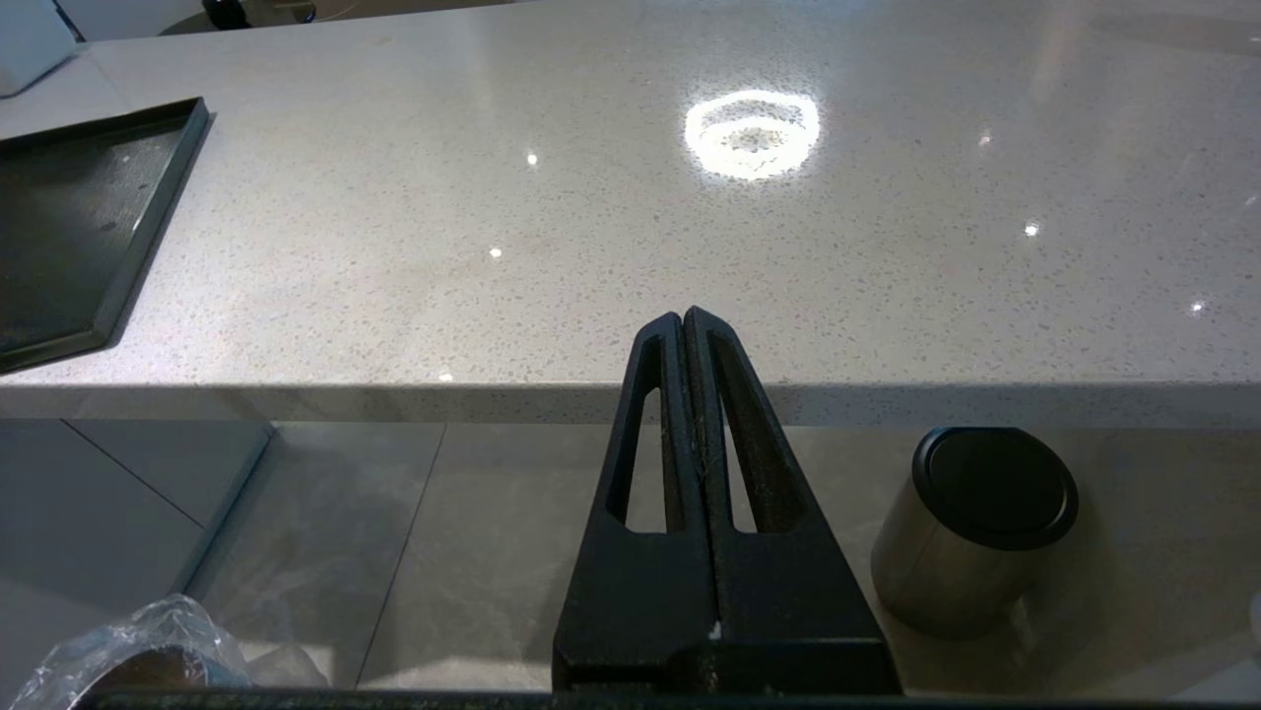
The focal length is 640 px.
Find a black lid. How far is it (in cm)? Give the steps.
Position in the image: (996, 489)
Opposite edges: (916, 489), (1075, 489)
Size in the image = 1075 - 916 = 159 px
True size ≈ 20.0 cm
Distance = focal length · true size / size in the image = 640 · 20.0 / 159 = 80.5 cm
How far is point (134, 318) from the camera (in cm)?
42.5
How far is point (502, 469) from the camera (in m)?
1.271
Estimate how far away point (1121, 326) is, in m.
0.328
